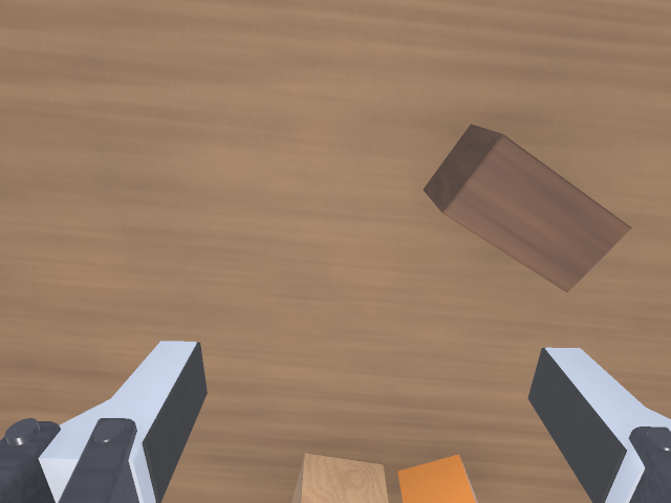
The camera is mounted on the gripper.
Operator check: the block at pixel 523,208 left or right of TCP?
right
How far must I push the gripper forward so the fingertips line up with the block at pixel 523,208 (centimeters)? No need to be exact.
3 centimeters
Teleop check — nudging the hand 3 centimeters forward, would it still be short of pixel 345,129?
yes
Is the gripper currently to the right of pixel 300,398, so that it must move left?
yes
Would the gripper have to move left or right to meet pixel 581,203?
right
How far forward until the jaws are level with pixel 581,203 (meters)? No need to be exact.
0.03 meters
